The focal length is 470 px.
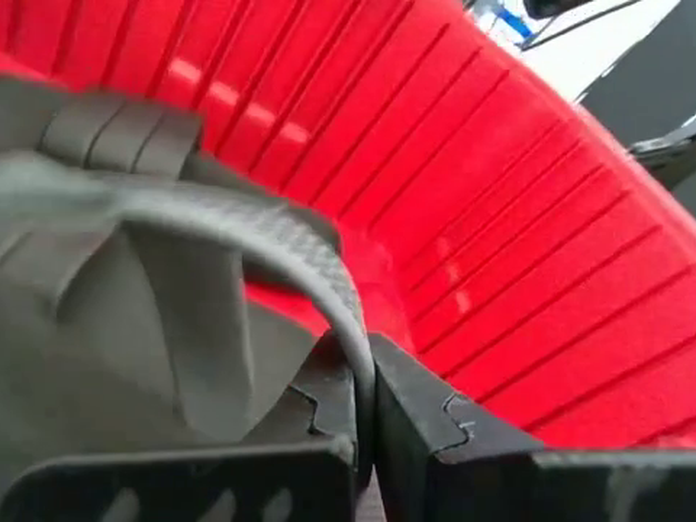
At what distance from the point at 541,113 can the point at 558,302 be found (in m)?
0.160

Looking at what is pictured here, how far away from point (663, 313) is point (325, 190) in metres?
0.259

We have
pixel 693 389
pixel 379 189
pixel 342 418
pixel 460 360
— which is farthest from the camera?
pixel 379 189

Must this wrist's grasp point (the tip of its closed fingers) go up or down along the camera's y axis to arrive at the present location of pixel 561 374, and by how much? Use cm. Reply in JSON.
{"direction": "down", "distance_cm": 4.4}

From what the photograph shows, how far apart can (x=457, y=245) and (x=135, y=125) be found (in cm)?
25.5

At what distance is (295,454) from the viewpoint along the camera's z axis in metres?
0.035

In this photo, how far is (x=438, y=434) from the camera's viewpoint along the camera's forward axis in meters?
0.062

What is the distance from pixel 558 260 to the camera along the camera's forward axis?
307 mm

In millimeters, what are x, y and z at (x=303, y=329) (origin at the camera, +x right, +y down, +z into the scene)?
(-27, 41, 276)

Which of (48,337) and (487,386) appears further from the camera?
(487,386)

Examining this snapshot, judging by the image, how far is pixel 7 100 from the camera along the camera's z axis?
0.803 feet

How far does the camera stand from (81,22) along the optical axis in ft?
0.991

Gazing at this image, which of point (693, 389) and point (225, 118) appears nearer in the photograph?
point (693, 389)

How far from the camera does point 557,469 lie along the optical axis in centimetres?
3.6

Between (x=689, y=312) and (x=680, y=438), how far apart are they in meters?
0.060

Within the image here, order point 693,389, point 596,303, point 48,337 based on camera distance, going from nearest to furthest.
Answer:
point 48,337 < point 693,389 < point 596,303

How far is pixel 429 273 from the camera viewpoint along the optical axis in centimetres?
40.2

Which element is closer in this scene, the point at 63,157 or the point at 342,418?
the point at 342,418

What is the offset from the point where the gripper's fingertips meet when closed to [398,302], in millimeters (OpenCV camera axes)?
(40, 16, 299)

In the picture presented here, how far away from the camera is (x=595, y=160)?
0.321 metres

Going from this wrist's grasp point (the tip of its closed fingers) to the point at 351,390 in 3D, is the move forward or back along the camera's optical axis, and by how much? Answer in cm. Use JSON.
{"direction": "back", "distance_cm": 3.4}

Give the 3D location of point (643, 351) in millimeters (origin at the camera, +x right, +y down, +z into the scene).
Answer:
(146, 45, 241)

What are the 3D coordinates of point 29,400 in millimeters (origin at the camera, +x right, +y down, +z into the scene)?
(-108, 48, 151)

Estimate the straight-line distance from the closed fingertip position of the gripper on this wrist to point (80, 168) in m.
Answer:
0.199

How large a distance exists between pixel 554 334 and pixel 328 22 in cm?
25.1

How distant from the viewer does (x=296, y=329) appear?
27.3cm

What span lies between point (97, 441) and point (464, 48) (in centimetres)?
33.7
